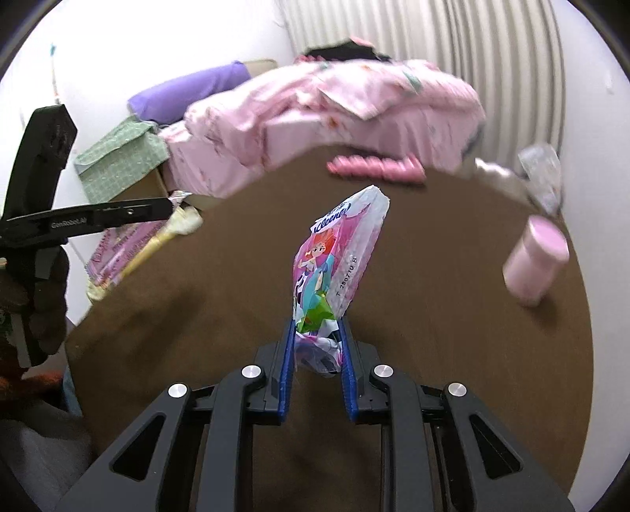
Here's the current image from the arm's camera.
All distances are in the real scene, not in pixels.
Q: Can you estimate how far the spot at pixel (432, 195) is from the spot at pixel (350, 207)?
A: 23.3 cm.
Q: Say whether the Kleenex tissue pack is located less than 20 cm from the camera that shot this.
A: Yes.
